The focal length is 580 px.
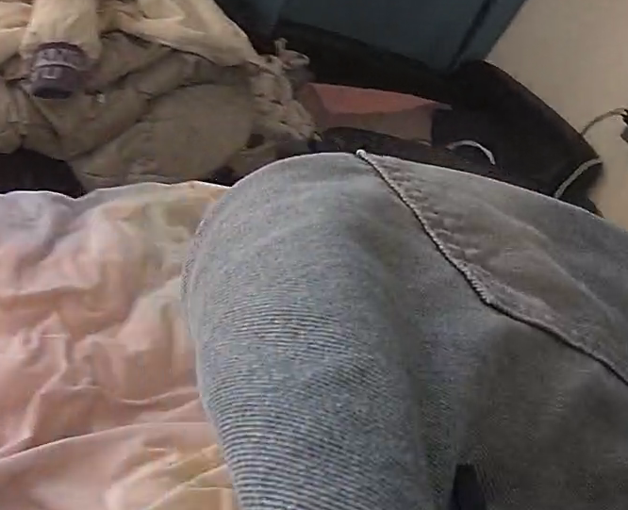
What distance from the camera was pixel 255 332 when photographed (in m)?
0.11

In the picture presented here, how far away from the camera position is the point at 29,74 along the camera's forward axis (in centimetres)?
76.5

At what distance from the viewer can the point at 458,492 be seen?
0.338ft

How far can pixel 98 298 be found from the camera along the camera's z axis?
423 mm

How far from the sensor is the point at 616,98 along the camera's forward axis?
1.14 metres

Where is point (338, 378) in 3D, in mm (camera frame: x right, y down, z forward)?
(4, 22, 101)

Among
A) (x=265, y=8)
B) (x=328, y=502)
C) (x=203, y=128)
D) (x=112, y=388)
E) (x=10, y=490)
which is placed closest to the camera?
(x=328, y=502)

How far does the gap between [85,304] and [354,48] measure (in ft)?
3.88

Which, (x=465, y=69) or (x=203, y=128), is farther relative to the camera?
(x=465, y=69)

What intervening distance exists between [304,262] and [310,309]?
0.56 inches

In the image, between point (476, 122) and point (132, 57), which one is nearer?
point (132, 57)

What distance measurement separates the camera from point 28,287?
0.40m

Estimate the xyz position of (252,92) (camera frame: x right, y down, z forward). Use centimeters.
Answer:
(-11.5, -29.0, 100.5)

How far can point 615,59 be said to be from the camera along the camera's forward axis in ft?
3.76

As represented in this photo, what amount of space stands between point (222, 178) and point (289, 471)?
0.91 metres

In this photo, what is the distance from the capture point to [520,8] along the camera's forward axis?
142.9 centimetres

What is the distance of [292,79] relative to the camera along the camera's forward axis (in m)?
1.21

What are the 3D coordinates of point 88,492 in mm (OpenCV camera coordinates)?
(-141, 137, 309)

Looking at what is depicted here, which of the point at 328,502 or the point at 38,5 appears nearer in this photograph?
the point at 328,502

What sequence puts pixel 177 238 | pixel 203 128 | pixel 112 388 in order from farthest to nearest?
1. pixel 203 128
2. pixel 177 238
3. pixel 112 388

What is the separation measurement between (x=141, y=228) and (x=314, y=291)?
1.339 feet

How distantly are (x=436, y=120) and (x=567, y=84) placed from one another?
337 millimetres

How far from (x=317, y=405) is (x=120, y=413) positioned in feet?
1.00
